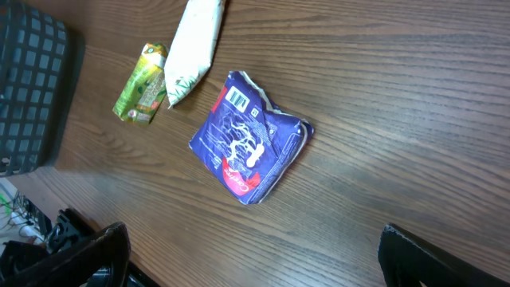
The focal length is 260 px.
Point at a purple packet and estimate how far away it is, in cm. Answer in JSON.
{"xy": [250, 139], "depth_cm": 31.1}
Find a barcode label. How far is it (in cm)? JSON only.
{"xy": [234, 96], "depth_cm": 32.2}
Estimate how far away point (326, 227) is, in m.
0.33
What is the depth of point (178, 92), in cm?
38.3
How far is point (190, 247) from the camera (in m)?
0.42
